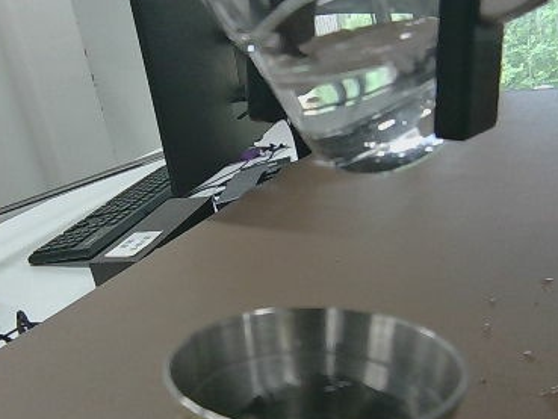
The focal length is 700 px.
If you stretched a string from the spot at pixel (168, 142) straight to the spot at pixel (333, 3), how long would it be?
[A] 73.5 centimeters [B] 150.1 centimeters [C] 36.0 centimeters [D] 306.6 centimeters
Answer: A
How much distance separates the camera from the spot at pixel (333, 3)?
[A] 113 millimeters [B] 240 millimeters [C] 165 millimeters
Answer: C
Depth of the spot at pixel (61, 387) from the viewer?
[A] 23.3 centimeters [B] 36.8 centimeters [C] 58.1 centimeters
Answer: C
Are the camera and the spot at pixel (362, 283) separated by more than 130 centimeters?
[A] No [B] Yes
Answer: A
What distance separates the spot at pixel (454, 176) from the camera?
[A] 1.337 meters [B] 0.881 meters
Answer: B
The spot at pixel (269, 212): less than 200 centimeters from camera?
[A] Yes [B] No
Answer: A
